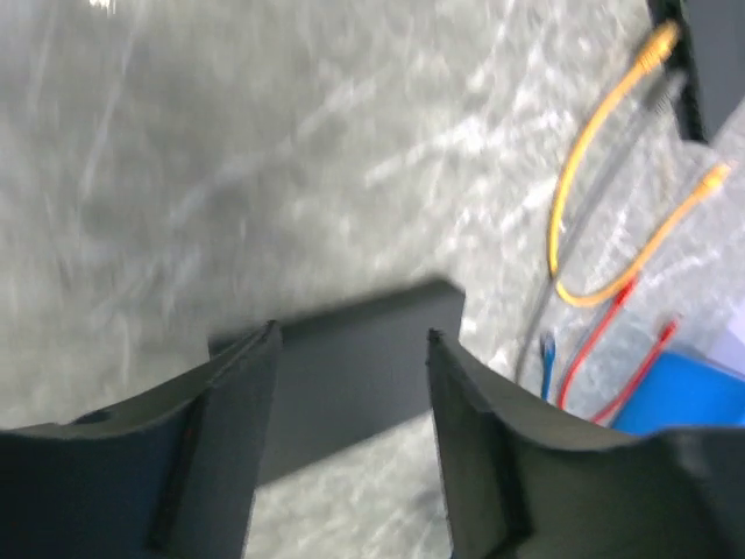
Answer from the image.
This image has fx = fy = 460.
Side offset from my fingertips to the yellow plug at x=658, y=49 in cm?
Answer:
Right 19.9 centimetres
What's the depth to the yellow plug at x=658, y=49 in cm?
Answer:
30.7 centimetres
